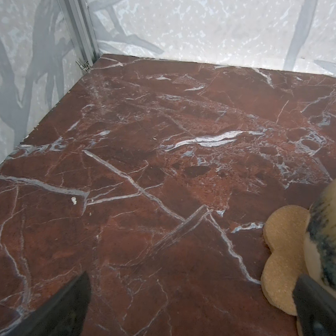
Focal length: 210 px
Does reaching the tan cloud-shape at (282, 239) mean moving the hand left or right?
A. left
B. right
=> B. right
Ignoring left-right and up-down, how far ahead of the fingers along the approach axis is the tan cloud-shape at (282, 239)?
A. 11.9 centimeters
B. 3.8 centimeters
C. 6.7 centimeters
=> C. 6.7 centimeters
